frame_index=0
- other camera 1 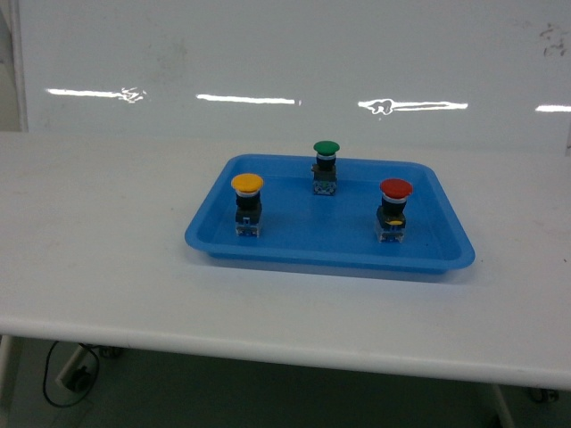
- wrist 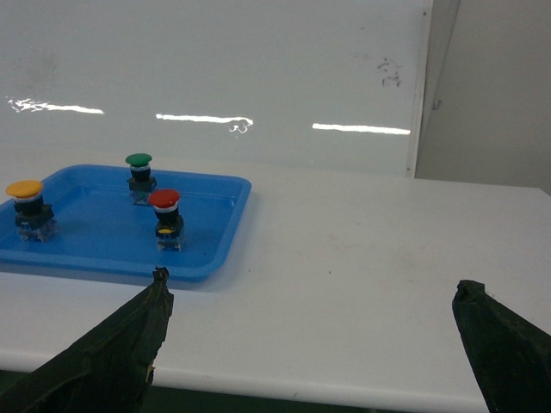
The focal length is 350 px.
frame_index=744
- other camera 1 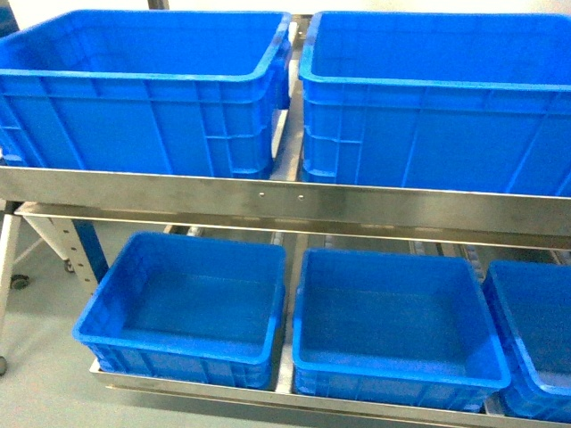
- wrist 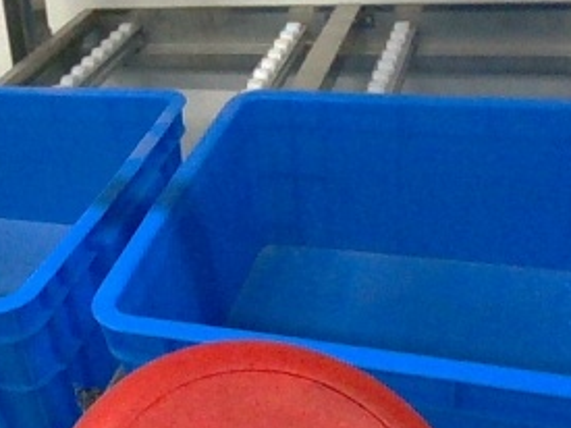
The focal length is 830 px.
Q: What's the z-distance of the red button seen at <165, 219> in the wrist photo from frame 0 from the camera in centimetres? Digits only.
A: 42.9
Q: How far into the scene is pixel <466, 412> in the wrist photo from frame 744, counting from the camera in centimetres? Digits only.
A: 43.7
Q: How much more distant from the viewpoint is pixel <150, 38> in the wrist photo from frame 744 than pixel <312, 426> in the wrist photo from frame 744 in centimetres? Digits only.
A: 138.2
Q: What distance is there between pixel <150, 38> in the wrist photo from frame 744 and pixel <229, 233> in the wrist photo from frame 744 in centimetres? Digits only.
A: 82.9
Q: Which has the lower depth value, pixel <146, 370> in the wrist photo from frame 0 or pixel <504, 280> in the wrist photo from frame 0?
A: pixel <146, 370> in the wrist photo from frame 0
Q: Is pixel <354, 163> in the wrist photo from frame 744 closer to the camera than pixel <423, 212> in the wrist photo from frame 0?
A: no
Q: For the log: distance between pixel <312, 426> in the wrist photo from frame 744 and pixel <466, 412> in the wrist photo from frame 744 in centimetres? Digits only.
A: 38.4
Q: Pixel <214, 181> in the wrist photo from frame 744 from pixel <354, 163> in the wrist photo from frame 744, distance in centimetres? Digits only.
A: 13.1
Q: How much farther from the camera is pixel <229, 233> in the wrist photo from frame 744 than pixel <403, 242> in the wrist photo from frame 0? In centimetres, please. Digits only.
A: 19.9
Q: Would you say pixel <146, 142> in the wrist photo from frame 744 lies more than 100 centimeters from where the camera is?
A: no
